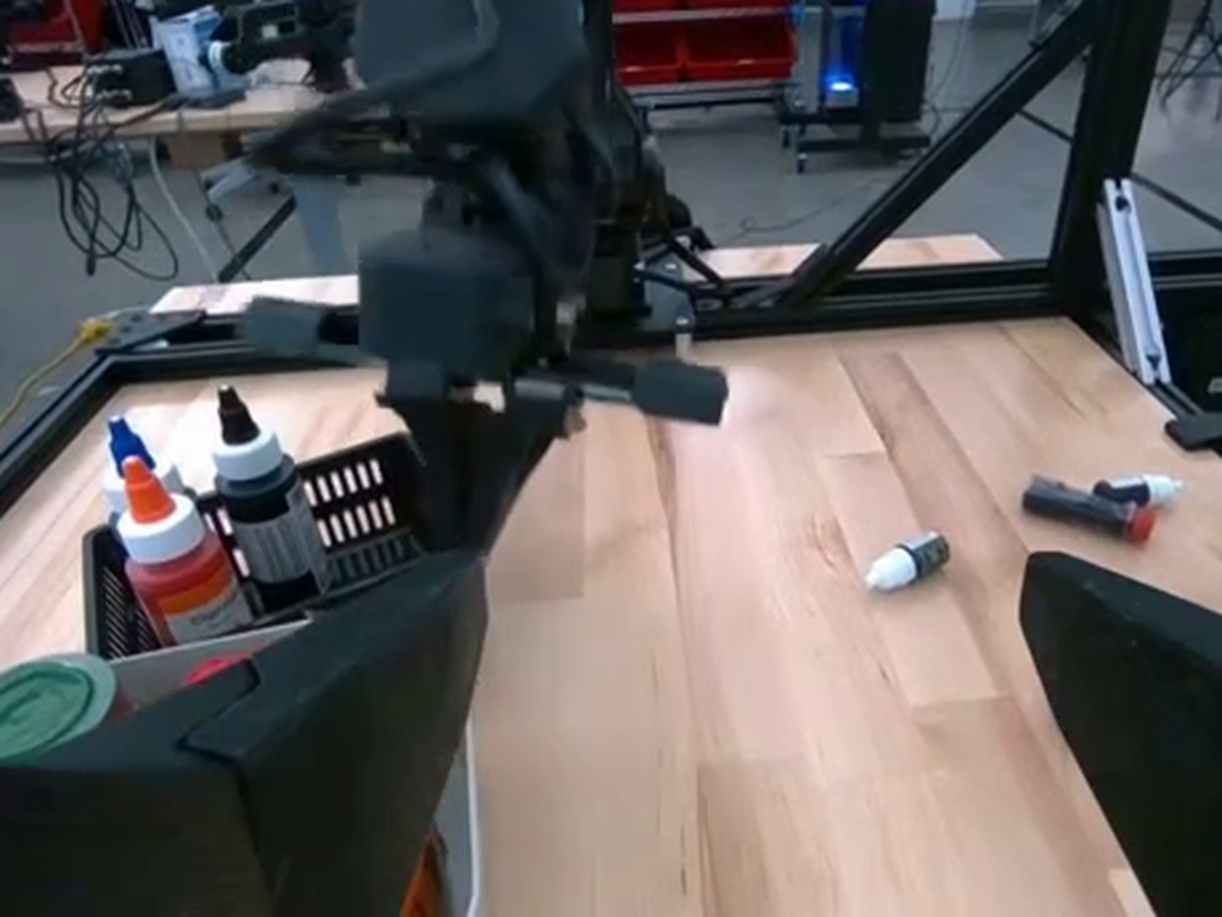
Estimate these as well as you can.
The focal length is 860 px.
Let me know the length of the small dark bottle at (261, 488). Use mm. Roughly 99 mm at its longest.
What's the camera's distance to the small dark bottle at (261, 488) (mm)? I'd say 366 mm.
